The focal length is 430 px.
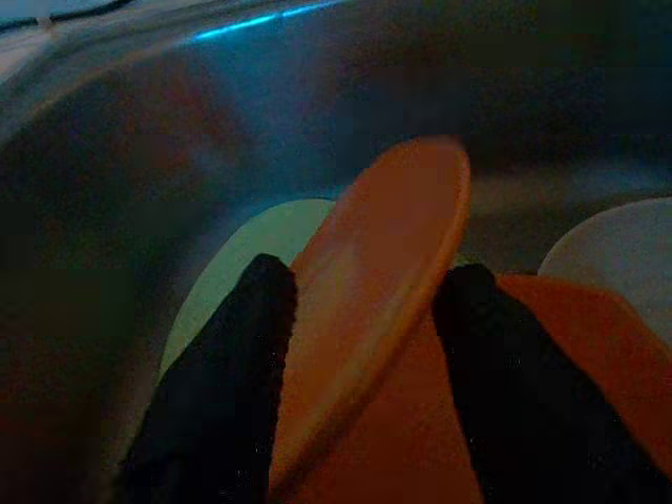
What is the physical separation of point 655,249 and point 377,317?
0.248 meters

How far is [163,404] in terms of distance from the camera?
6.2 cm

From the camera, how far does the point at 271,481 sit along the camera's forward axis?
0.075m

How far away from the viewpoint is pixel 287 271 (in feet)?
0.293

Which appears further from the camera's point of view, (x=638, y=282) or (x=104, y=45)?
(x=104, y=45)

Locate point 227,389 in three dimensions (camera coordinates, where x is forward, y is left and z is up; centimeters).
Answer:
(6.1, 1.6, -2.1)

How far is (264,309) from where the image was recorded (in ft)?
0.249

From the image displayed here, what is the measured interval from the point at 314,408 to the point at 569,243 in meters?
0.240

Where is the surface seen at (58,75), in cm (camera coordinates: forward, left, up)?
(26.7, 17.8, 10.9)

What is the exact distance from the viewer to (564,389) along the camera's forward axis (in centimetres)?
6.2

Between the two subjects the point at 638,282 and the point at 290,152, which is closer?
the point at 638,282

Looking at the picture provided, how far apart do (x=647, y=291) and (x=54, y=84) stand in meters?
0.377

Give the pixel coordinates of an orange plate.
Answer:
[382,284]

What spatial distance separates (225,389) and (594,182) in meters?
0.323

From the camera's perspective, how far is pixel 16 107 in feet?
0.786

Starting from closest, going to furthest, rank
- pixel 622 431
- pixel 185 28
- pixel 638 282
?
1. pixel 622 431
2. pixel 638 282
3. pixel 185 28

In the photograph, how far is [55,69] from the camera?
0.273m

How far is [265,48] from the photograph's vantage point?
0.944ft
